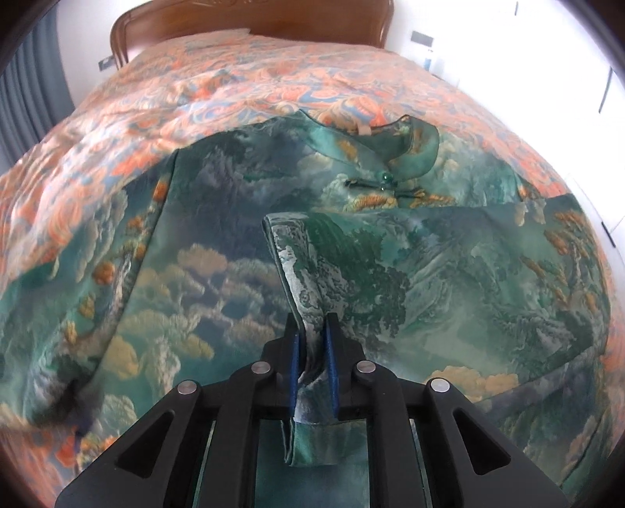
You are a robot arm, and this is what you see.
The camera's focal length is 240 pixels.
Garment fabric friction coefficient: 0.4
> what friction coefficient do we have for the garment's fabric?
The garment fabric's friction coefficient is 0.4.
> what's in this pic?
A black two-finger gripper is at a green landscape-patterned garment with one sleeve folded across it, laid on a bed with an orange floral cover and a wooden headboard.
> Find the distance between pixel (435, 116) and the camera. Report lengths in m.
0.351m
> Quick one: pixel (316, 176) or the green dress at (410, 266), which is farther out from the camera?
pixel (316, 176)
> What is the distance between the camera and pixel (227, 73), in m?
0.440m
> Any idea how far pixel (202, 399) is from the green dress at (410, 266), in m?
0.124m
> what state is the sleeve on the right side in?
folded inward across the front
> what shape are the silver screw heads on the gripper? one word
Round
